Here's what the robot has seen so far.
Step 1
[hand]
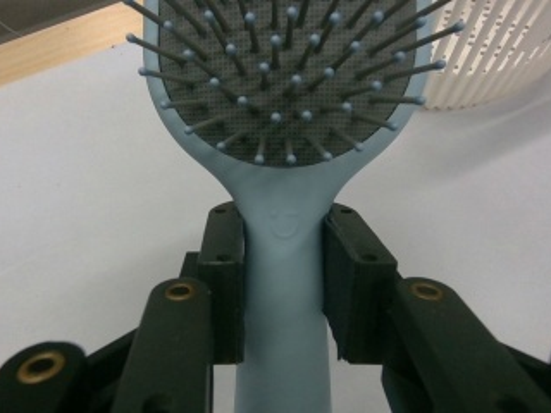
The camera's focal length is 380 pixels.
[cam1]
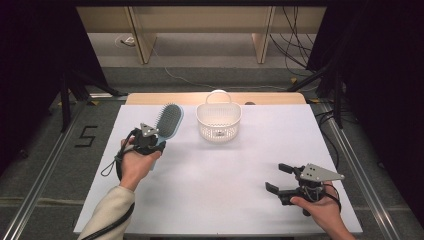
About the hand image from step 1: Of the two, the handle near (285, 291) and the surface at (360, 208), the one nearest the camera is the handle near (285, 291).
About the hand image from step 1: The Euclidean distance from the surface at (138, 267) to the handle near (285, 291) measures 0.130 m.
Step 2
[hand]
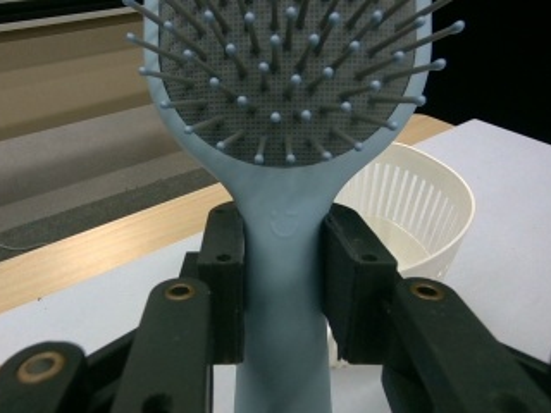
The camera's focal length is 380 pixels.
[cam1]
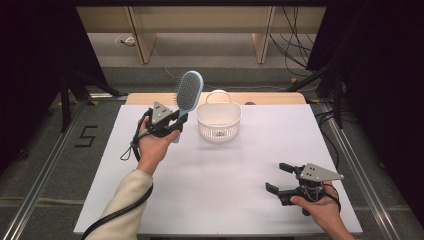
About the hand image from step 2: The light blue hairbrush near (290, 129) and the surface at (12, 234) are 1.659 m apart.
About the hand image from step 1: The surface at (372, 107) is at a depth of 0.085 m.
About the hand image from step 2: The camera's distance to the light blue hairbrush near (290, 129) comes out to 0.084 m.
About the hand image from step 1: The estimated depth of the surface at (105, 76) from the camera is 0.275 m.
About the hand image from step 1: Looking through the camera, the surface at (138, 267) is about 0.196 m away.
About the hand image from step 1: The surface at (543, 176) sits 0.219 m from the camera.
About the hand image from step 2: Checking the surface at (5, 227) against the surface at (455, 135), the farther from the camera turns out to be the surface at (5, 227).
